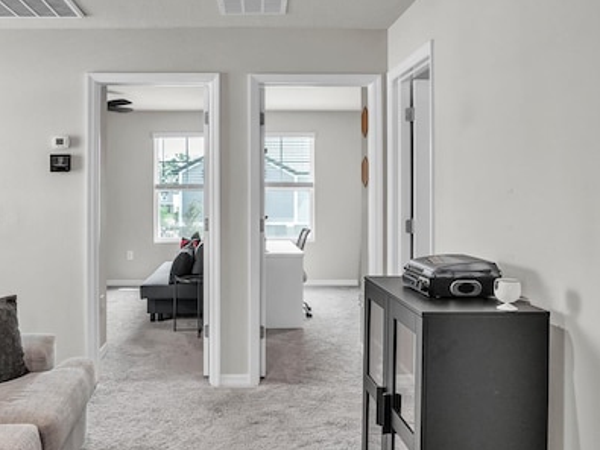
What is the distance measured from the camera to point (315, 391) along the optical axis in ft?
13.1

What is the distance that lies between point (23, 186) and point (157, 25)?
58.6 inches

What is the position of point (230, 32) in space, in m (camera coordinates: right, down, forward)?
(-0.50, -1.37, 3.93)

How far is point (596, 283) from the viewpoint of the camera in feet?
5.91

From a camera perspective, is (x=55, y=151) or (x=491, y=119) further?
(x=55, y=151)

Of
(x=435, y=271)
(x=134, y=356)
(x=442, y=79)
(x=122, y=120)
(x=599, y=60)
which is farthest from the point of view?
(x=122, y=120)

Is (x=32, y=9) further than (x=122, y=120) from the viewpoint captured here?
No

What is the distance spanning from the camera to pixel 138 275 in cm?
813

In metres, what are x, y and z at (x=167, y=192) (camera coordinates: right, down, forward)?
(-1.97, -0.48, 8.20)

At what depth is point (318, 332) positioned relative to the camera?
18.7ft

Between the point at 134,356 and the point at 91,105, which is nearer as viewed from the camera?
the point at 91,105

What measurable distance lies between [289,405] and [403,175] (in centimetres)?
170

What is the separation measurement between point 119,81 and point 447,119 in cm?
229

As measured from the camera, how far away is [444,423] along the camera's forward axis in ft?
6.46

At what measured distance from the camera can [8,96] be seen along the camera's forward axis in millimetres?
3798

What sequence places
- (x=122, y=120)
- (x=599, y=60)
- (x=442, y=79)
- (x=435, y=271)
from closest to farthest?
(x=599, y=60)
(x=435, y=271)
(x=442, y=79)
(x=122, y=120)

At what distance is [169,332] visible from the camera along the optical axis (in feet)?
18.1

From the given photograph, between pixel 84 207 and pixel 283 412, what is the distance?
1.94m

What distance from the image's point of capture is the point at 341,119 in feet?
27.6

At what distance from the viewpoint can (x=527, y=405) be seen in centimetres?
200

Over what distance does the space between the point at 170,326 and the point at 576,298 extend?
4.54 metres

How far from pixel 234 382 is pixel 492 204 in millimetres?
2365

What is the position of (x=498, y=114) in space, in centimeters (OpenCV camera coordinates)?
(81, -46, 241)
